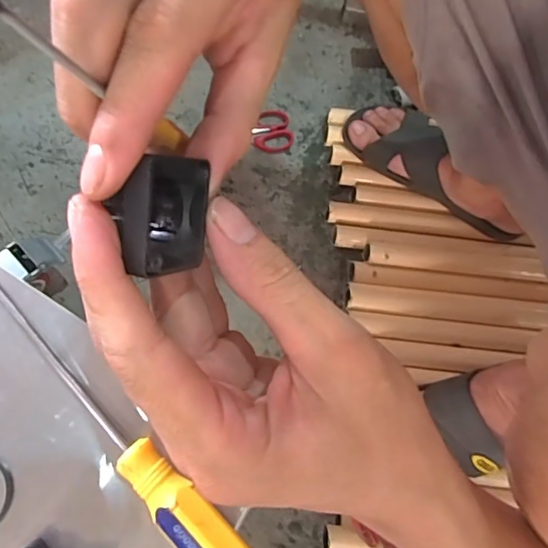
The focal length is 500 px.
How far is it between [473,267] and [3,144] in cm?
62.7

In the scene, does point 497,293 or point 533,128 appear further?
point 497,293

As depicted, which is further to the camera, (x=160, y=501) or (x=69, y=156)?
(x=69, y=156)

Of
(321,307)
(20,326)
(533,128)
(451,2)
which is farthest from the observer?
(533,128)

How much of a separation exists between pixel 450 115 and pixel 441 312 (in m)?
0.281

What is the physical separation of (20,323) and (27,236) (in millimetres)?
422

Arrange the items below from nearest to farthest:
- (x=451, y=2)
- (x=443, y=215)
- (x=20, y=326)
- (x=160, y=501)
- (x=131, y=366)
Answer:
(x=131, y=366) → (x=160, y=501) → (x=20, y=326) → (x=451, y=2) → (x=443, y=215)

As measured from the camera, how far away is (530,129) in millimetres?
367

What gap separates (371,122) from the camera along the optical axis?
675 mm

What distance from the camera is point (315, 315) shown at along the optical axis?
0.164 metres

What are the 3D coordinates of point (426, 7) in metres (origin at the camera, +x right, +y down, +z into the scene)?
(0.099, -0.178, 0.344)

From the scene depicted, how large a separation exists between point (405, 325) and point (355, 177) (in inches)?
8.01

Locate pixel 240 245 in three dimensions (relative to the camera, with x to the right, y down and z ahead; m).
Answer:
(-0.012, -0.010, 0.164)

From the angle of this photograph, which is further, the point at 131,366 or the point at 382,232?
the point at 382,232

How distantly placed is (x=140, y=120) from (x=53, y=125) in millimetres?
613

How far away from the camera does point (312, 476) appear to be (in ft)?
0.514

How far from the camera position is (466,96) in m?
0.382

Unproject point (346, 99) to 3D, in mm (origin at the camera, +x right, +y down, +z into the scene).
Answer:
(101, -257, 742)

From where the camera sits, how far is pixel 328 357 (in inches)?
6.29

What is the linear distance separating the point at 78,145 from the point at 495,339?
573mm

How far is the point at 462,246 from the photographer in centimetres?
67.7

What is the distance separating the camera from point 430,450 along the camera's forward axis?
0.586 feet

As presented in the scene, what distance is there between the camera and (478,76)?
36.3 cm
